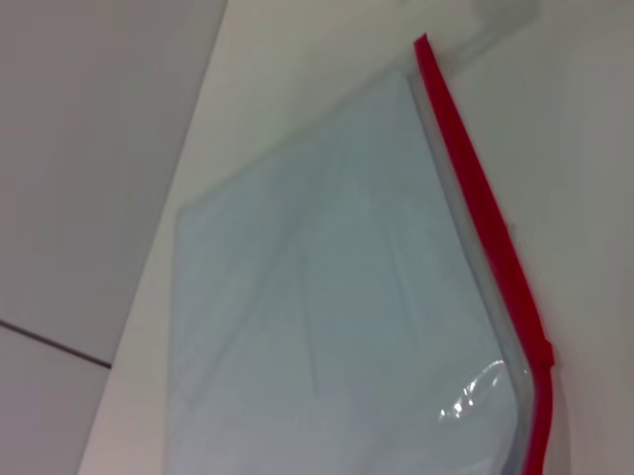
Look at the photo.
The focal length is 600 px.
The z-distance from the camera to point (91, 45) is 550 mm.
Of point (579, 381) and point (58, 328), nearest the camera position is point (579, 381).
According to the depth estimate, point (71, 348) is 473 mm from the camera.
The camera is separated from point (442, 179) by 345 mm.
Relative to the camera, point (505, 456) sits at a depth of 249 mm.
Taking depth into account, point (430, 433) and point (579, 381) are 70 mm apart.
